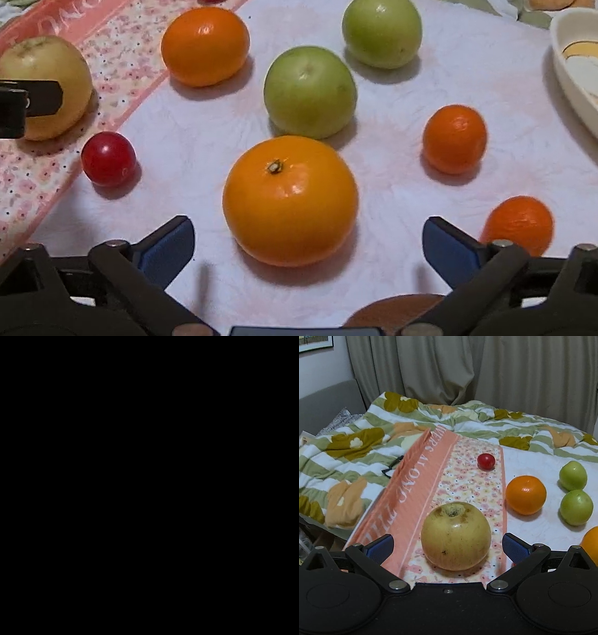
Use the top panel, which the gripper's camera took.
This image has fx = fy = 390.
<question>What width must the gripper clear to close on the large orange at column 292, row 199?
Options: 0.467 metres | 0.056 metres | 0.113 metres | 0.230 metres</question>
<answer>0.056 metres</answer>
<question>What's the z-distance of the large orange at column 292, row 199 from the camera?
Options: 0.084 metres | 0.265 metres | 0.470 metres | 0.149 metres</question>
<answer>0.149 metres</answer>
